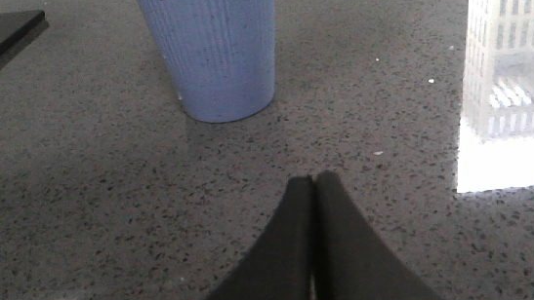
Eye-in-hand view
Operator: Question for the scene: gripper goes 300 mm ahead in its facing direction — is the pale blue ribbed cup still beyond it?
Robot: no
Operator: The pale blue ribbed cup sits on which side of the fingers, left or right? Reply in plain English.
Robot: I'm going with left.
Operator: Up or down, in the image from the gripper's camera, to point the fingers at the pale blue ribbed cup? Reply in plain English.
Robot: It's up.
